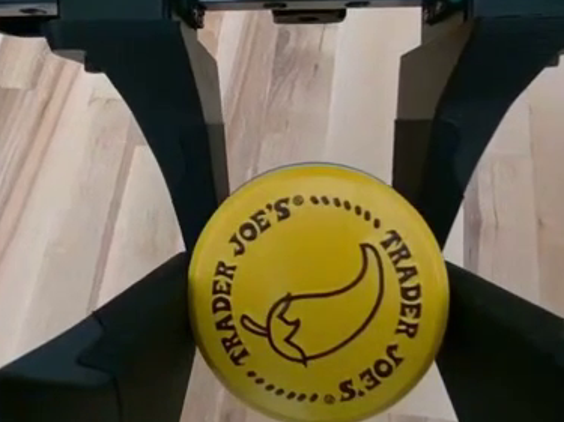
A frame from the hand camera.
1. Work out how far point column 173, row 326 is from the camera's viewpoint.
About 80 mm
2. In three-dimensional space, how far apart are point column 39, row 156 and point column 173, row 326?
About 306 mm
3. Compute the depth of point column 56, row 320 in camera coordinates.
About 302 mm
4. Compute the norm of the vector from point column 355, row 81 to point column 448, row 421.
About 223 mm
5. the depth at point column 39, row 156?
About 339 mm
6. Work out how far point column 406, row 376 is from point column 316, row 401.
About 17 mm
